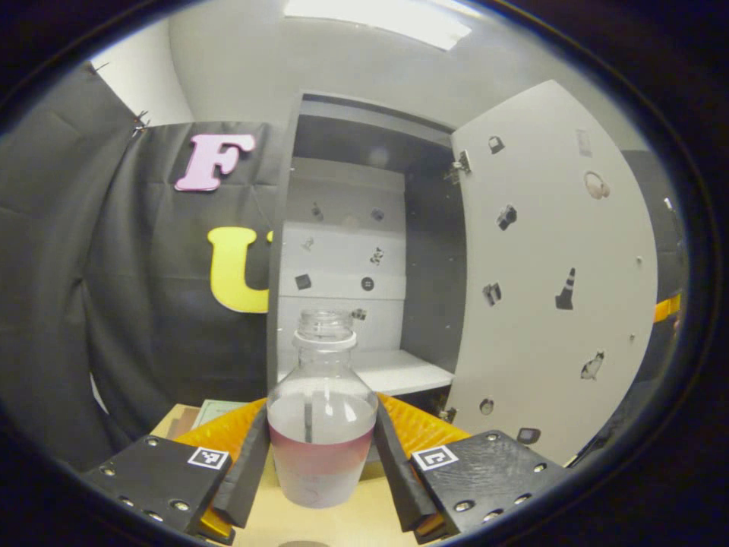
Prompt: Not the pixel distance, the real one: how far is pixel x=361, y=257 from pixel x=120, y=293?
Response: About 83 cm

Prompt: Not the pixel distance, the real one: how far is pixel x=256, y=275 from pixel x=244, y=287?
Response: About 6 cm

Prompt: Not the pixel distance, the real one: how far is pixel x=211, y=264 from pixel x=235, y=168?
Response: About 44 cm

